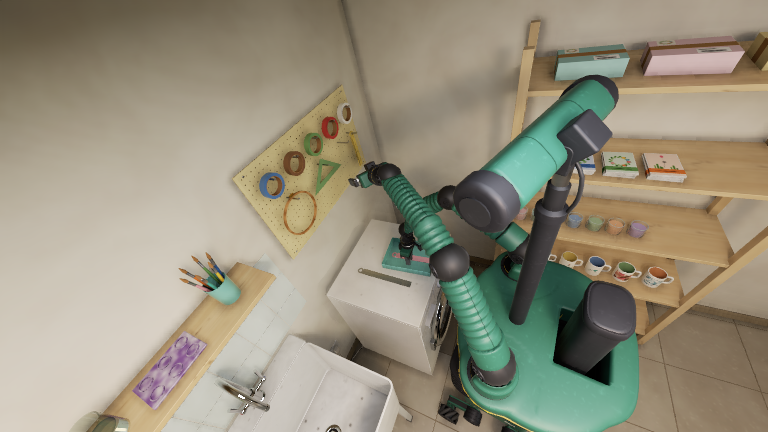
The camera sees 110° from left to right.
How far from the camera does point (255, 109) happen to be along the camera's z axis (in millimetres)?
1017

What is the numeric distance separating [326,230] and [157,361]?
0.882m

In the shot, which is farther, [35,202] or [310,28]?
[310,28]

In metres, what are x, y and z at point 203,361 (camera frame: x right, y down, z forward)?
(-0.530, 0.427, 0.790)

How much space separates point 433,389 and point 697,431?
1.394m

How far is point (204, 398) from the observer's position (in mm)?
1014

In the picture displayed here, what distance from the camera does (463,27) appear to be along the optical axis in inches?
47.97

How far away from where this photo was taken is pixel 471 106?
1.456 meters

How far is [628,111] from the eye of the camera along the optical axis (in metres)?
1.194

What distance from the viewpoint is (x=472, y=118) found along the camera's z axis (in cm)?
150.1

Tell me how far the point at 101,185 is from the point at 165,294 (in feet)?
1.194

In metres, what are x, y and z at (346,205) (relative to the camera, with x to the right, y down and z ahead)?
(-0.234, -0.066, 1.681)

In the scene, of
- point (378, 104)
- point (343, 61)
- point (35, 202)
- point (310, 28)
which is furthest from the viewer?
point (378, 104)

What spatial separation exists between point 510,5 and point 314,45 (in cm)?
85.0

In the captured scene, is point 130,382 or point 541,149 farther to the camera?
point 130,382

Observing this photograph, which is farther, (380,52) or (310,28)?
(380,52)

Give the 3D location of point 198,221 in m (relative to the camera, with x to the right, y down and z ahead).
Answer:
(-0.617, 0.018, 0.895)

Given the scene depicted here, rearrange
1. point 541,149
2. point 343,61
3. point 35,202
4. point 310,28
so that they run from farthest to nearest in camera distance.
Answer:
point 343,61 > point 310,28 > point 35,202 > point 541,149

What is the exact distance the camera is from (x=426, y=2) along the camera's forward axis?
1208 millimetres

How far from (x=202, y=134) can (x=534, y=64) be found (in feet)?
4.266

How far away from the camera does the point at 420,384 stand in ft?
6.070

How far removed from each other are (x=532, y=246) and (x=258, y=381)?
1324 millimetres

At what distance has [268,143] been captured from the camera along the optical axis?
109.3 cm
